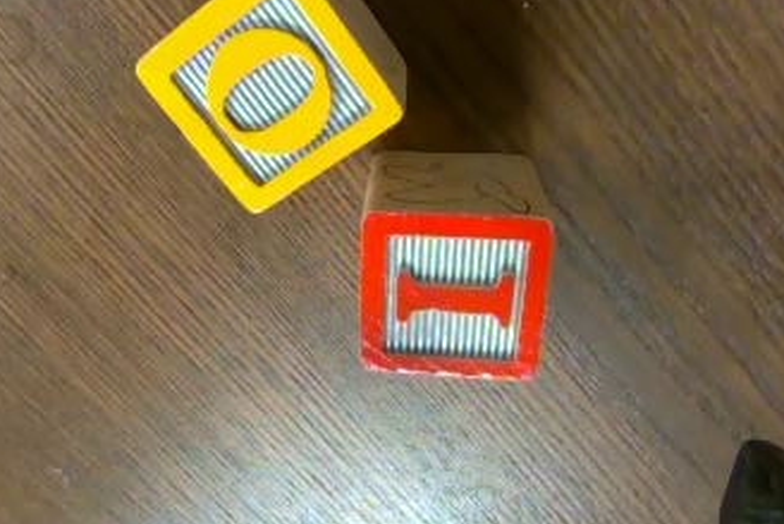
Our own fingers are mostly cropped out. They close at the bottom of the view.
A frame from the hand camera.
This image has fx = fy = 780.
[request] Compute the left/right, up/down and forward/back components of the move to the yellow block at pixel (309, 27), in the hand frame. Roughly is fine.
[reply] That's 3 mm to the right, 49 mm up and 43 mm forward.
